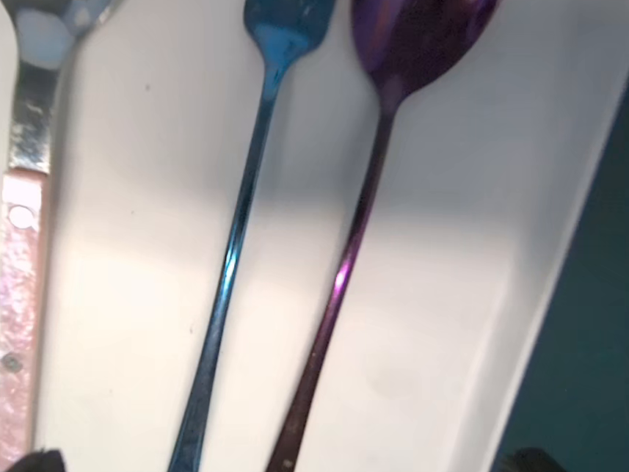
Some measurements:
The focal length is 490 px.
Operator: What distance separates the spot at (x=383, y=409) from the camera?
Robot: about 180 millimeters
Operator: What's the 3D distance the spot at (x=109, y=282) to the spot at (x=331, y=64)?
Robot: about 94 millimeters
Operator: What is the distance between the camera and the spot at (x=38, y=244)?
Robot: about 146 millimeters
Operator: Estimate the real-world distance between the spot at (x=81, y=162) and the spot at (x=222, y=460).
Robot: about 108 millimeters
Operator: How far from the spot at (x=211, y=45) is the spot at (x=383, y=409)?
Robot: about 128 millimeters
Operator: Between the spot at (x=81, y=162) and the spot at (x=222, y=460), which is at greater depth?
Robot: the spot at (x=222, y=460)
Operator: How far into the scene is the spot at (x=109, y=282), counting from the camera?
Robot: about 154 millimeters
Operator: From this vantage point, how far off is the spot at (x=211, y=45)?
Robot: about 138 millimeters
